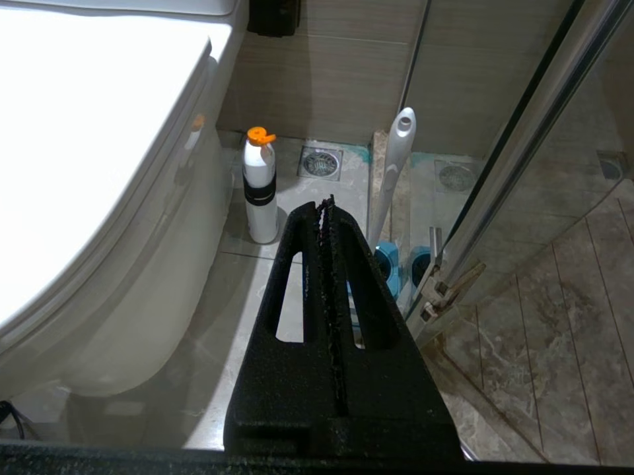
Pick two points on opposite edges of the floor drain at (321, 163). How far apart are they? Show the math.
Real span ≈ 9.1 cm
Edge pixels: (300, 160), (339, 166)
Span in pixels = √((339 - 300)² + (166 - 160)²) = 39 px
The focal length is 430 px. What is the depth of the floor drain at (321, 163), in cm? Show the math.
Distance from the camera = focal length × real span / span in pixels = 430 × 9.1 / 39 = 100.3 cm
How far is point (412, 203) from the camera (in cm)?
55.6
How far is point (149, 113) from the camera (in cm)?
43.0
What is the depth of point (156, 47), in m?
0.495
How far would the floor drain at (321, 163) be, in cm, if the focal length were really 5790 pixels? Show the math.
Distance from the camera = focal length × real span / span in pixels = 5790 × 9.1 / 39 = 1351.0 cm
